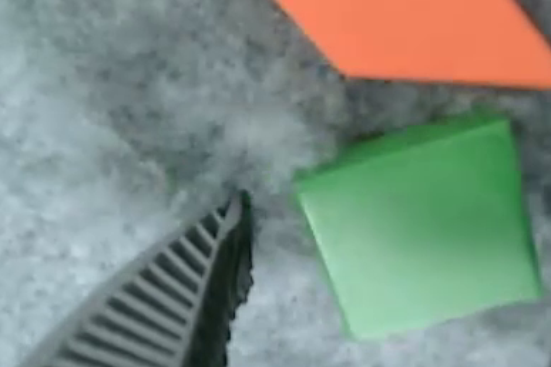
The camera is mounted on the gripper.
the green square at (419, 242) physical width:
3.3 centimetres
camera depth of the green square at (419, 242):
10.3 centimetres
